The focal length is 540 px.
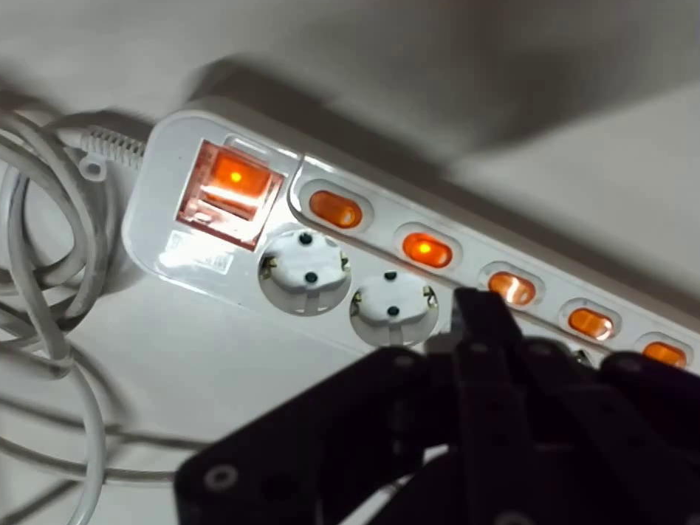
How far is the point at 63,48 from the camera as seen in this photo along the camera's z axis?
0.233 metres

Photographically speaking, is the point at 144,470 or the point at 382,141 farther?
the point at 144,470

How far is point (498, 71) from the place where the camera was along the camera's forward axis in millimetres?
232

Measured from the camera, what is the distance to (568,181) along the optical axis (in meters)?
0.251

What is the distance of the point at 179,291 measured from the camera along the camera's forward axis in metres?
0.277

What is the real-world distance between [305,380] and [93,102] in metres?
0.169

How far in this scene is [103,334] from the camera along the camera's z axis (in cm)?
28.8

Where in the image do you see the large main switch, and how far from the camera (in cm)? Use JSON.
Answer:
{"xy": [232, 190], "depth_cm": 21.7}

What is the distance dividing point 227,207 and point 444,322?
0.347ft

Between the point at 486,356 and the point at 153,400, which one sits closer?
the point at 486,356

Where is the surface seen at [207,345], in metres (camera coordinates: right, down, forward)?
(-0.075, 0.044, 0.290)

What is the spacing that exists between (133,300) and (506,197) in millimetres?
191

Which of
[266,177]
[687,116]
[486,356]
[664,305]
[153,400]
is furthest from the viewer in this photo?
[153,400]

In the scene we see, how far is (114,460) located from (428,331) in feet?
0.678

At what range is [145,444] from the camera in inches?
12.50

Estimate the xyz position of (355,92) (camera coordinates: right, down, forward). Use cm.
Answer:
(0.3, -7.4, 23.7)

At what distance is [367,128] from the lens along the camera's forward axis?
243 millimetres

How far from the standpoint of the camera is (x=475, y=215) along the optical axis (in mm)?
250
